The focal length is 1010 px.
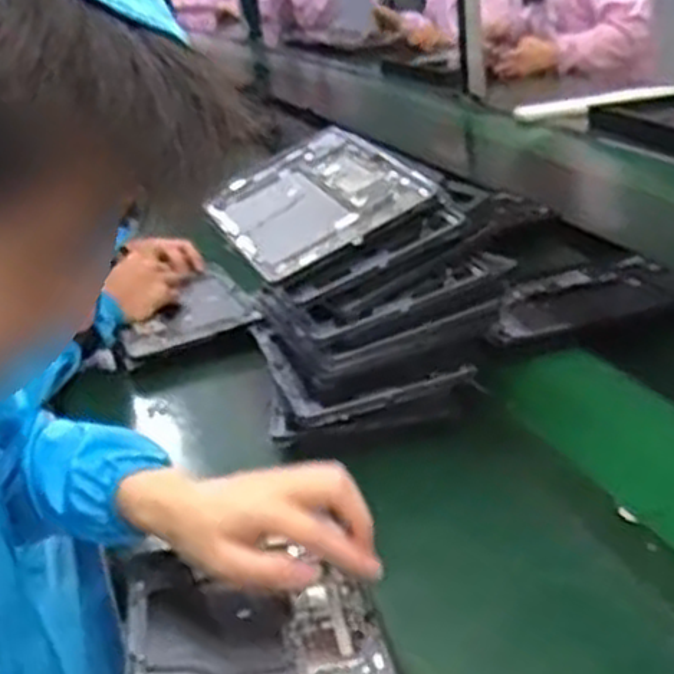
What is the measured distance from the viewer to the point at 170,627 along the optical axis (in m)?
0.689

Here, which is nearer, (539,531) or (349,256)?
(539,531)

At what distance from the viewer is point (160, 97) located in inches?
14.73

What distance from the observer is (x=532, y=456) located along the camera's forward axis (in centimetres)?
84.9

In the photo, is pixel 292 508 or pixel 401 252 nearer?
pixel 292 508

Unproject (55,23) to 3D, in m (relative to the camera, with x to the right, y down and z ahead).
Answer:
(-0.095, -0.105, 0.347)

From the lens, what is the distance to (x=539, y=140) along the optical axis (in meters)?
2.158

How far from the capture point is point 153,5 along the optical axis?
39.4 cm

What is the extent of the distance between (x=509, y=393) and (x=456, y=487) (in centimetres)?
17.1

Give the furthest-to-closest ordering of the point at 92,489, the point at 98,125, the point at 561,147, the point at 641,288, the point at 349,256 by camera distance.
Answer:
the point at 561,147, the point at 641,288, the point at 349,256, the point at 92,489, the point at 98,125

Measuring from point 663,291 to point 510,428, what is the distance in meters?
0.344

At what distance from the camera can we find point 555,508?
2.568ft

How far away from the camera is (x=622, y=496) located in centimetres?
79.6

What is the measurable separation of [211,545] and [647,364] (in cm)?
61.8

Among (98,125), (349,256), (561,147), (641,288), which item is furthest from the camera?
(561,147)

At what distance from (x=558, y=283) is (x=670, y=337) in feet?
0.481

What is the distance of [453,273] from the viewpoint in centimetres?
89.7

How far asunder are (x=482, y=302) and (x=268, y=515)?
32.3 cm

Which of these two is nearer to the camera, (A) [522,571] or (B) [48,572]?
(A) [522,571]

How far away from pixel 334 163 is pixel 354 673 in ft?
1.770

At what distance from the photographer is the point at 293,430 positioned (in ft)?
2.968

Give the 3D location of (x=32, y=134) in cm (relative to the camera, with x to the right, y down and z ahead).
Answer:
(-10.6, -7.0, 35.4)

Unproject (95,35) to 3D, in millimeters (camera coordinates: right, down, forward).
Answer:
(-84, -105, 359)
